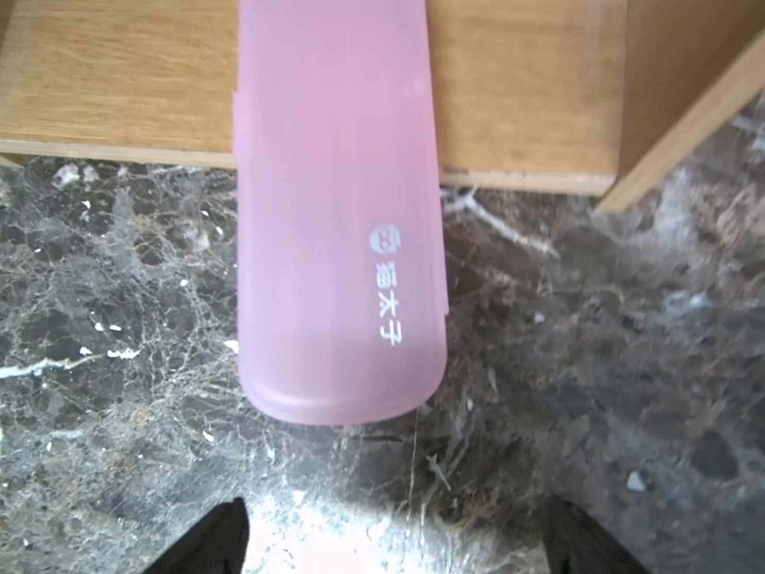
how far left-right is the outer pink case seen at (x=342, y=280) relative to the hand
Measure in centimeters. Answer: 1.8 cm left.
From where this photo was taken, how far away is the outer pink case seen at (x=342, y=280) (centimeters)? Answer: The outer pink case seen at (x=342, y=280) sits about 12.1 cm away.
In camera terms, does the TCP go up or down to point at the outer pink case seen at (x=342, y=280)? Answer: That's a move up.
